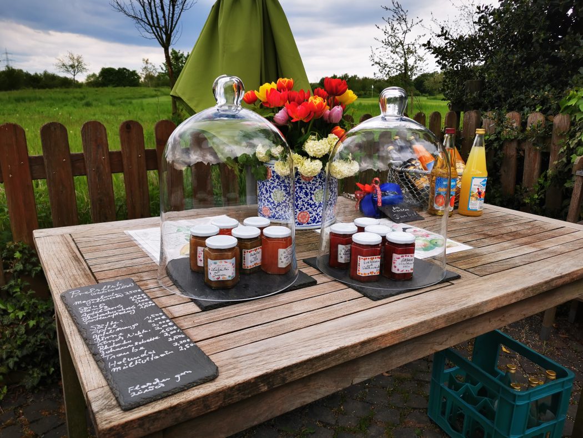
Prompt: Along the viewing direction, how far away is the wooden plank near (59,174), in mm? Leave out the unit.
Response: 1879

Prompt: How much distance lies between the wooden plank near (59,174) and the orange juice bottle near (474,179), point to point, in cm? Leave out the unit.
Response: 126.5

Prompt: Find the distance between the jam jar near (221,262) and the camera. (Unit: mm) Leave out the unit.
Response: 1059

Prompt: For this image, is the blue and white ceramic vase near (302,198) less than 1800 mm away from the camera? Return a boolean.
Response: True

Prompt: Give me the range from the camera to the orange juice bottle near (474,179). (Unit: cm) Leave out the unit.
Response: 161.8

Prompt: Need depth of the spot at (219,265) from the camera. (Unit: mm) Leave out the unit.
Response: 1059

